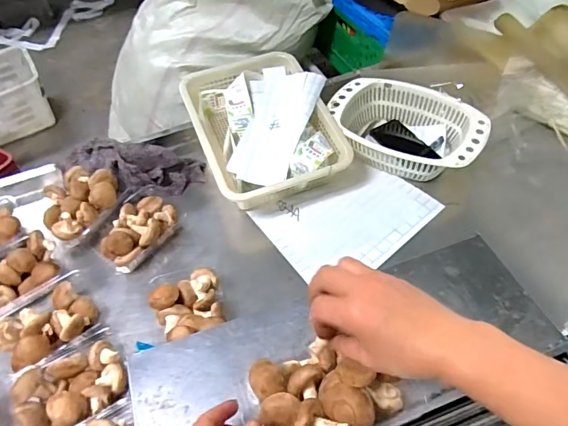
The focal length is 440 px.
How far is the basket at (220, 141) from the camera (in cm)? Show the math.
Opposite edges: (240, 61), (294, 194)
Actual size ≈ 30.0 cm
Apparent size = √((294 − 240)² + (194 − 61)²) = 144 px
Distance from the camera = focal length × actual size / apparent size = 440 × 30.0 / 144 = 91.7 cm
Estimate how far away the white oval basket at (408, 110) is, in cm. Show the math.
Opposite edges: (328, 101), (478, 155)
Actual size ≈ 33.8 cm
Apparent size = √((478 − 328)² + (155 − 101)²) = 159 px
Distance from the camera = focal length × actual size / apparent size = 440 × 33.8 / 159 = 93.5 cm
